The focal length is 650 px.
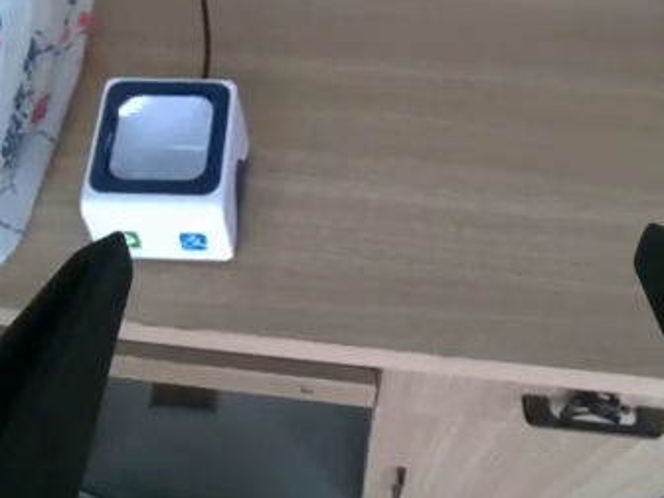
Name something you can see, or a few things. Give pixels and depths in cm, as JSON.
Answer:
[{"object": "scanner", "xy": [165, 168], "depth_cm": 42.0}]

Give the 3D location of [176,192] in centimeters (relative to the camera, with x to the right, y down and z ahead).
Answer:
(-9.8, -3.5, 41.1)

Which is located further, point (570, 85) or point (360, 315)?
point (570, 85)

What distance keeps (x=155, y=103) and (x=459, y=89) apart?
248 mm

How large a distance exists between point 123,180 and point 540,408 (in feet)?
1.12

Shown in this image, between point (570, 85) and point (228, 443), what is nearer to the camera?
point (570, 85)

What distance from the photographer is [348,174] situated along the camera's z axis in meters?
0.49

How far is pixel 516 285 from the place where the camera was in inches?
17.37

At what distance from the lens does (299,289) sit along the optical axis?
43.5 cm

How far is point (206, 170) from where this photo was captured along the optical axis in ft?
1.38

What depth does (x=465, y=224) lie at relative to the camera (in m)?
0.47

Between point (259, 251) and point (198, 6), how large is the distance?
26.7 centimetres

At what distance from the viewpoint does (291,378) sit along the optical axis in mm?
510

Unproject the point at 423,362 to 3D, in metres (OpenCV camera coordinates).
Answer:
(0.061, 0.075, 0.425)

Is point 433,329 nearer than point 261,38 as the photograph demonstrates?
Yes

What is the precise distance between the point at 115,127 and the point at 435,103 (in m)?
0.25

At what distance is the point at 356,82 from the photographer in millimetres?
542

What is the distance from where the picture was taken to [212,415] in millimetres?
1105
